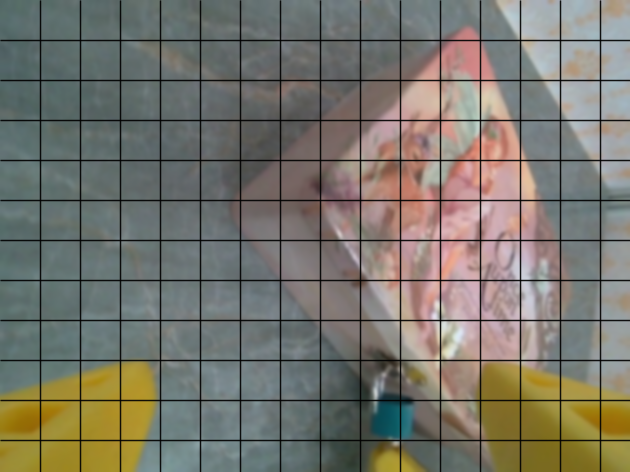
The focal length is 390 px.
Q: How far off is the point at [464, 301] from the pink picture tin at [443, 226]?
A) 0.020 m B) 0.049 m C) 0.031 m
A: B
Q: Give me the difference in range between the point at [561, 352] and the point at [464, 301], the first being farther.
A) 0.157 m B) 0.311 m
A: B
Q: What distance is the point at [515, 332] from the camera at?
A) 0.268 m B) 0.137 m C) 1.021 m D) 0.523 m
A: A
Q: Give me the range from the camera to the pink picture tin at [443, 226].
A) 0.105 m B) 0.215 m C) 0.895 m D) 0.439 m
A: B
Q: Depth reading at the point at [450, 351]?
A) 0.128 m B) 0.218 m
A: B
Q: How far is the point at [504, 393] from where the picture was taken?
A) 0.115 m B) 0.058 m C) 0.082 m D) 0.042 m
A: C
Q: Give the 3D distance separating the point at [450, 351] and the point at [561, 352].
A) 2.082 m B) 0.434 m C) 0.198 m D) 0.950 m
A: B
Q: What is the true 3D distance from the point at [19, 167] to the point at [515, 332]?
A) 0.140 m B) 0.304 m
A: B
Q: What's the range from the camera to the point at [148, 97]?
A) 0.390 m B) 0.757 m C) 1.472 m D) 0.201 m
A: D
